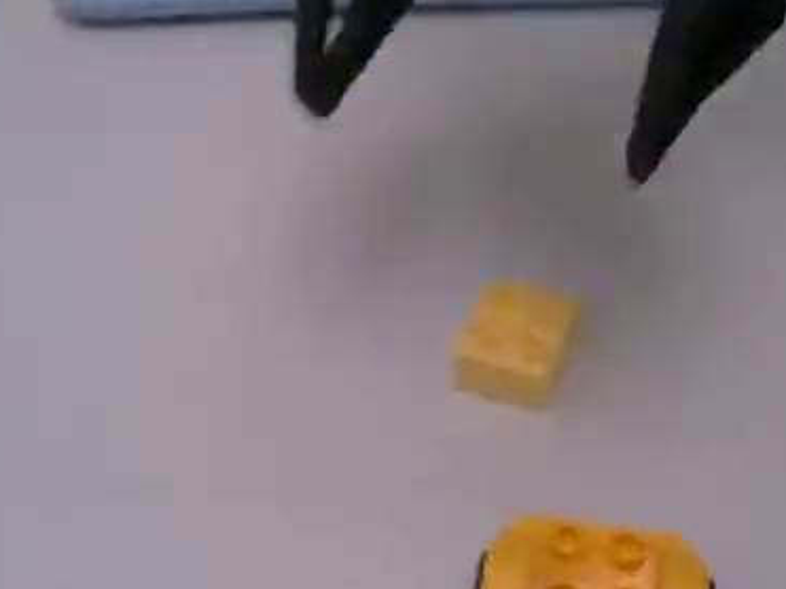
The real width of the block is roughly 3.6 centimeters.
